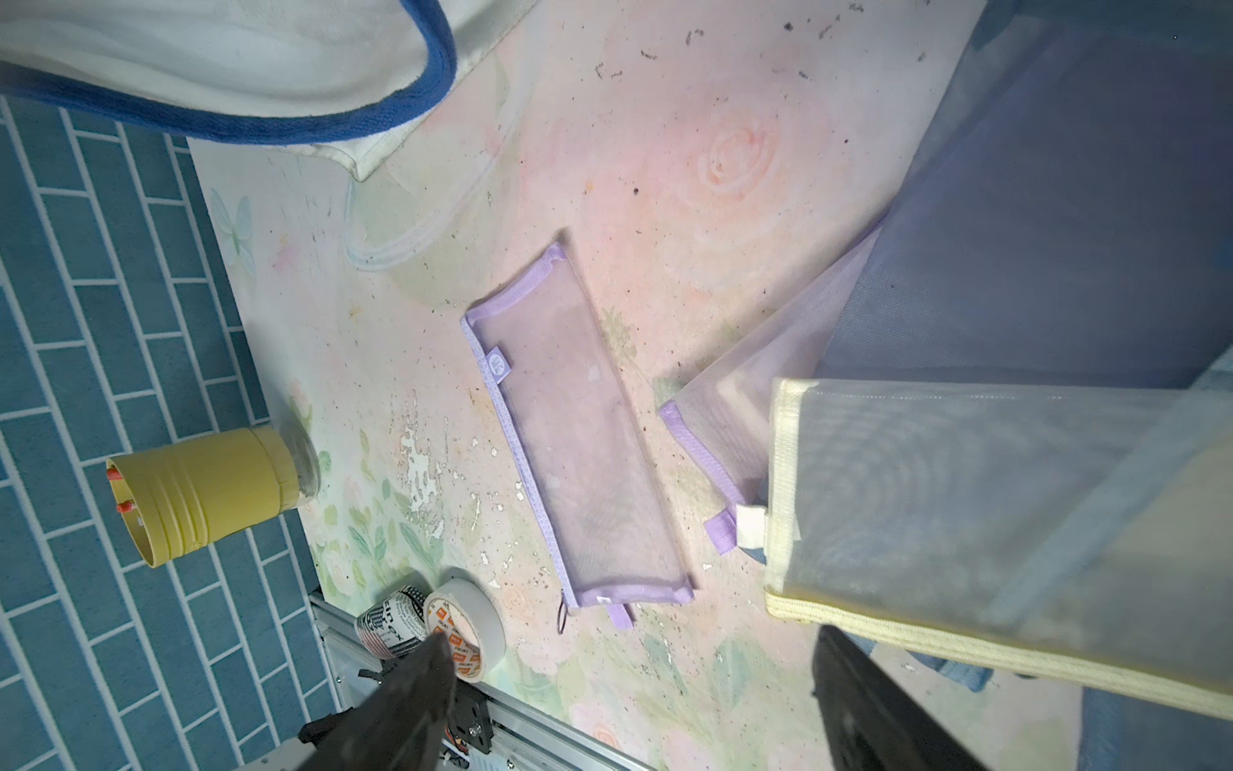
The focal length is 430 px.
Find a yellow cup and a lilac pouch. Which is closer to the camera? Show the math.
Yellow cup: at (194, 491), depth ≈ 45.4 cm
Lilac pouch: at (533, 330), depth ≈ 30.3 cm
Comparison: 30.3 < 45.4
Closer: lilac pouch
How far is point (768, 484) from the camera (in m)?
0.222
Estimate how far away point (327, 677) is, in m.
0.702
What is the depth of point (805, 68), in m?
0.192
